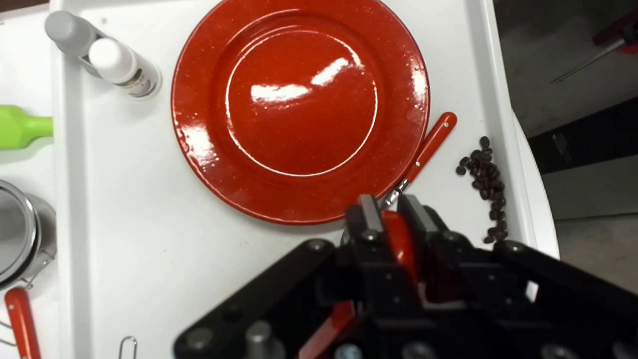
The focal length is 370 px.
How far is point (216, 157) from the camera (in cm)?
36.4
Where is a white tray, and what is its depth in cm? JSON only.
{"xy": [160, 250], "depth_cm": 37.2}
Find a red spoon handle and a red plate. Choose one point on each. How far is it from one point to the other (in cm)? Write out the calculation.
Red spoon handle: at (446, 122), depth ~ 38.1 cm
Red plate: at (300, 101), depth ~ 38.6 cm
Offset in the image plane ~ 15.4 cm
Depth offset = 38.6 - 38.1 = 0.5 cm
Straight-line distance = sqrt(offset in the image plane**2 + depth offset**2) = sqrt(15.4**2 + 0.5**2) = 15.4 cm
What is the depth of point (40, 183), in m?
0.380
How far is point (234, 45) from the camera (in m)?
0.383
